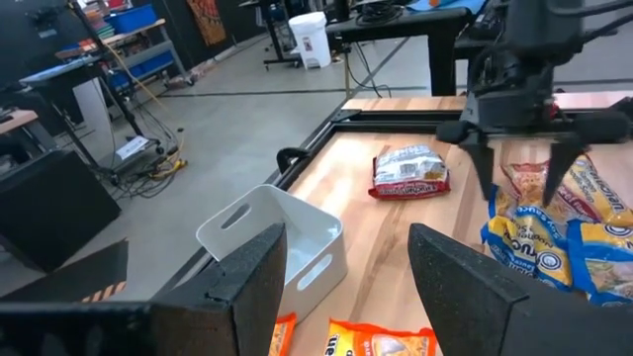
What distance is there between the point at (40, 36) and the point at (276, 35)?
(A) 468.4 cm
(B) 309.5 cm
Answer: (B) 309.5 cm
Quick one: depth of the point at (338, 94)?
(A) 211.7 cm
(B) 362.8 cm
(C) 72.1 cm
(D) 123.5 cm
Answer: (B) 362.8 cm
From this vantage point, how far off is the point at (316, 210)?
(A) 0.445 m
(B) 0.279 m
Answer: (A) 0.445 m
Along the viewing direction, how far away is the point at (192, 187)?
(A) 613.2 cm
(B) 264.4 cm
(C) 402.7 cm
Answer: (B) 264.4 cm
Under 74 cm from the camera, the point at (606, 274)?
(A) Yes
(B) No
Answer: (A) Yes
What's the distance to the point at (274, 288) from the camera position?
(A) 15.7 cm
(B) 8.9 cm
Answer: (B) 8.9 cm
